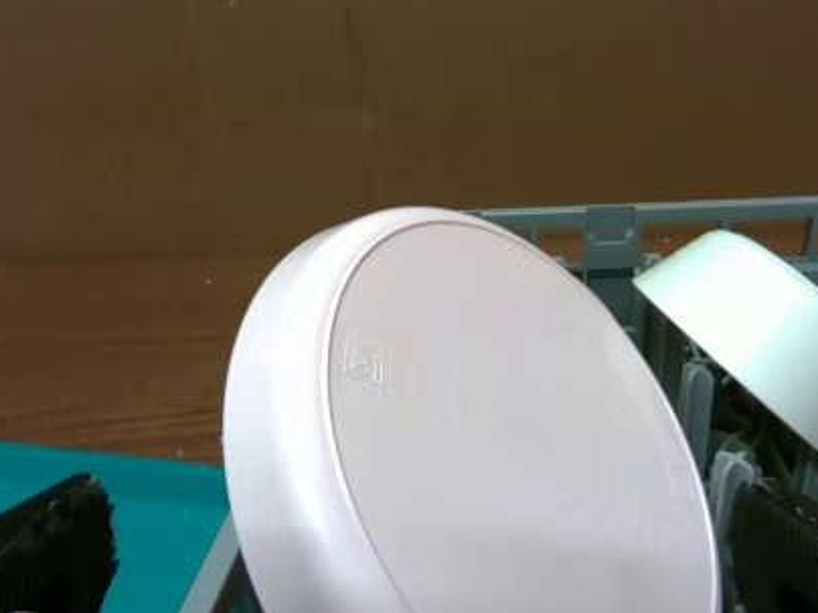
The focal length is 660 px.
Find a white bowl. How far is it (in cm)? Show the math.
Pixel: (806, 359)
Endpoints: (733, 374), (813, 285)
Size in pixels = √((813 − 733)² + (374 − 285)²) = 120 px
Physical size ≈ 4.9 cm
Distance = focal length × physical size / size in pixels = 660 × 4.9 / 120 = 27.0 cm
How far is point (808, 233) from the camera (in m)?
0.397
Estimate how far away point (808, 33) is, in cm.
52.6
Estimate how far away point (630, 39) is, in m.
0.543
